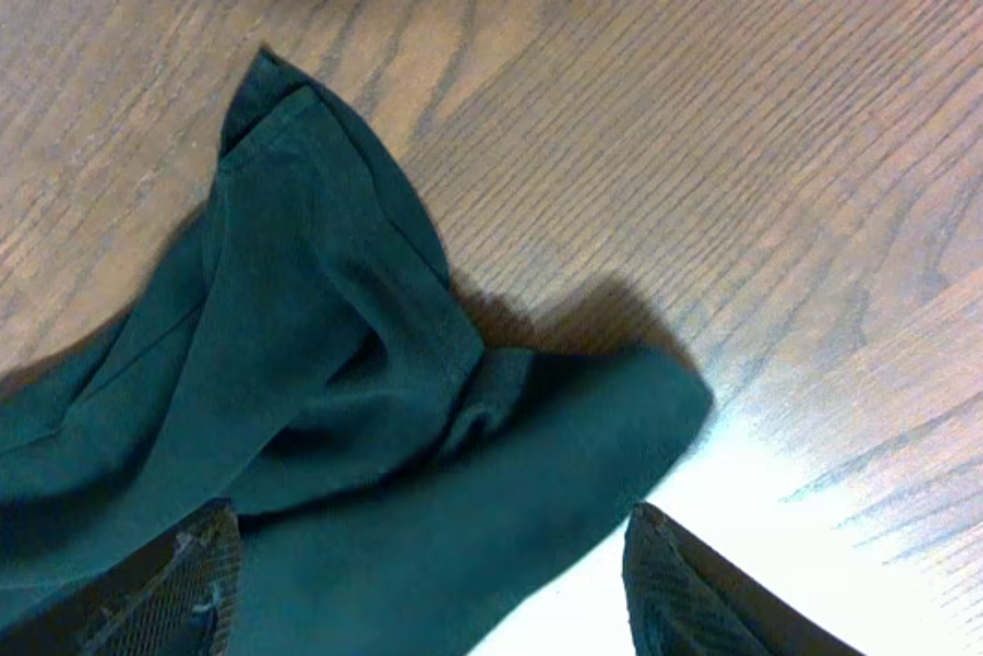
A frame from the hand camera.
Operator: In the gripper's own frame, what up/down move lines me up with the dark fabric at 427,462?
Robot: Down 8 cm.
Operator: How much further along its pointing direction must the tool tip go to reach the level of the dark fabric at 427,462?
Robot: Roughly 13 cm.
